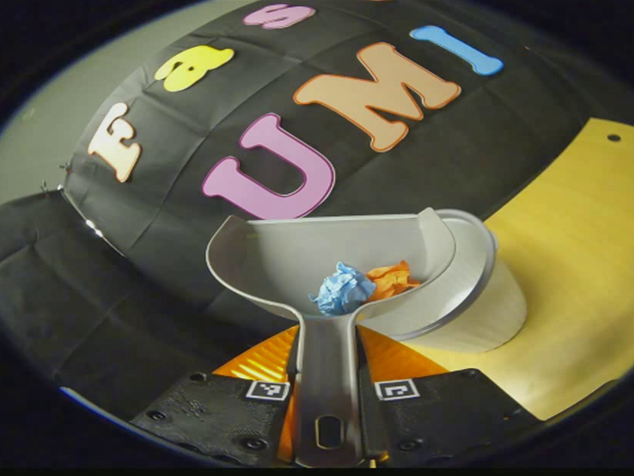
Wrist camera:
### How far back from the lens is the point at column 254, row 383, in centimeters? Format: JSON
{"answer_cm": 6.8}

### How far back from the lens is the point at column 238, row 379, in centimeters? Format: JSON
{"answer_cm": 6.9}

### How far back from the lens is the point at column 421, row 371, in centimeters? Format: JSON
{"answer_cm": 7.7}

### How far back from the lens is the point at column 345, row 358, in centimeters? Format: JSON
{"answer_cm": 9.7}

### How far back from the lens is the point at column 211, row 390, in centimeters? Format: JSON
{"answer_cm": 6.1}

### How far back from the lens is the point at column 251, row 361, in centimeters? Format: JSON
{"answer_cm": 9.0}

